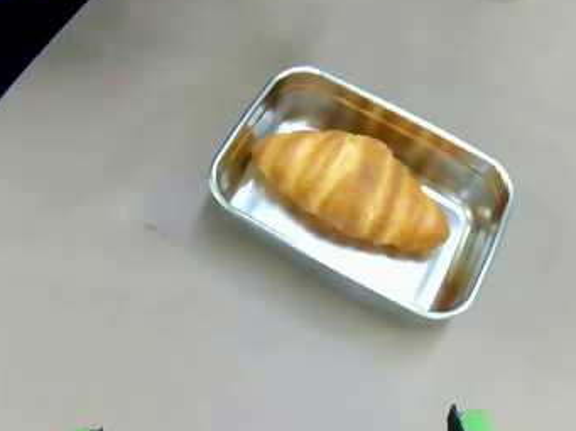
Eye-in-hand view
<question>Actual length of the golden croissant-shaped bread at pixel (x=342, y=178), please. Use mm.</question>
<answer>It comes to about 145 mm.</answer>
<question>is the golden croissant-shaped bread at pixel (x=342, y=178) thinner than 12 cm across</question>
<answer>yes</answer>
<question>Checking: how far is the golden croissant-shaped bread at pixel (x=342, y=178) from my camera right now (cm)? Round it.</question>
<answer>Looks like 40 cm.</answer>
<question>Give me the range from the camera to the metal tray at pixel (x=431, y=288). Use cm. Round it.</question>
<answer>42 cm or so.</answer>
